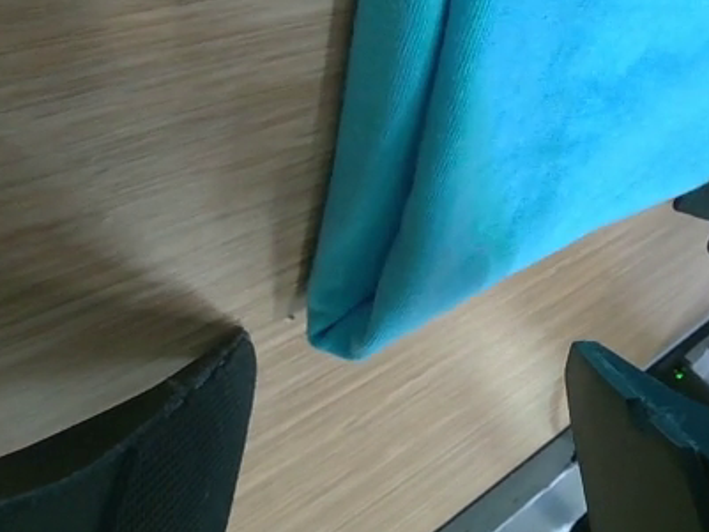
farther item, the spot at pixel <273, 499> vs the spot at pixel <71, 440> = the spot at pixel <273, 499>
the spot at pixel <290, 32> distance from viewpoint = 4 in
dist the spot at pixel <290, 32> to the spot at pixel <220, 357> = 2 in
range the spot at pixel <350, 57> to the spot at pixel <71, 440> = 3 in
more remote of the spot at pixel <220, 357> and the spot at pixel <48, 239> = the spot at pixel <220, 357>
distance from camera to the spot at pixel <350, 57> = 4 in
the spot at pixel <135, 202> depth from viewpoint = 4 in
